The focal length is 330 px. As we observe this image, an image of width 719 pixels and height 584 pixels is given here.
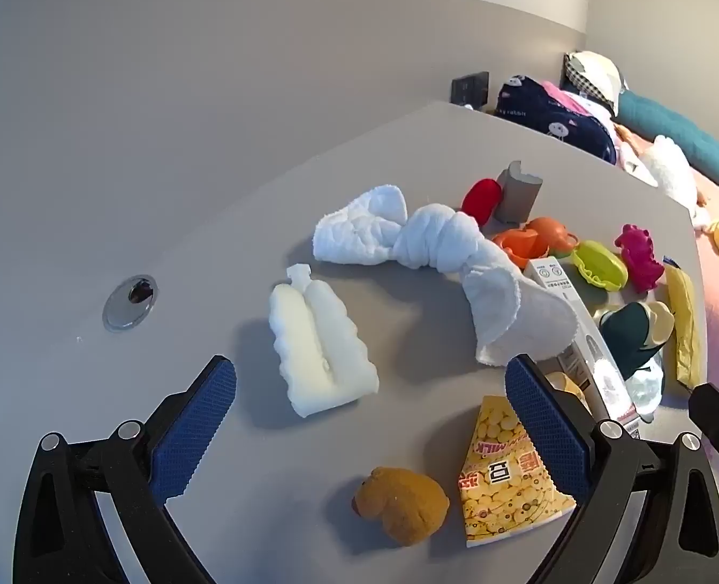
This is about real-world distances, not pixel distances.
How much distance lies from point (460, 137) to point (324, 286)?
34.5 centimetres

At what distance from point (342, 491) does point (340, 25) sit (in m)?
0.442

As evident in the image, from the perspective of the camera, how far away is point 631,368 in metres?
0.179

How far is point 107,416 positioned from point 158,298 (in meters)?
0.114

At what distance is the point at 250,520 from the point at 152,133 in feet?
0.977

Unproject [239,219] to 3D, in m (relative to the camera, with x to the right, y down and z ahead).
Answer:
(-0.123, -0.072, 0.315)

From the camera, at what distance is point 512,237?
248 mm

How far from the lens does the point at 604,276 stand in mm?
216

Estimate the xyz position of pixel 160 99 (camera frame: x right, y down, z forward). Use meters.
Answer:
(-0.172, -0.160, 0.208)

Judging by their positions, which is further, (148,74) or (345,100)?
(345,100)

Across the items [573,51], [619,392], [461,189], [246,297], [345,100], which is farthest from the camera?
[573,51]

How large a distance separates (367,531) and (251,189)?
338 millimetres

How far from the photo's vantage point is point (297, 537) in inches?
5.48

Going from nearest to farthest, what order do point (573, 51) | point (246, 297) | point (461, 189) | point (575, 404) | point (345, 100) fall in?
point (575, 404) → point (246, 297) → point (461, 189) → point (345, 100) → point (573, 51)

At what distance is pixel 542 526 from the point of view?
0.129m

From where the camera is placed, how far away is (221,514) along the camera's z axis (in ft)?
0.477

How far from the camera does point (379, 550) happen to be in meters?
0.134

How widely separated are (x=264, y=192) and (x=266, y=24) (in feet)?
0.609

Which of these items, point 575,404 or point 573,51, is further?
point 573,51

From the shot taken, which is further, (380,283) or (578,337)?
(380,283)

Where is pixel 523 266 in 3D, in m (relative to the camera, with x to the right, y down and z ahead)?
(0.131, -0.020, 0.241)

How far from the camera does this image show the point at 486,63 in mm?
591

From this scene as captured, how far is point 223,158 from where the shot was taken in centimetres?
29.5
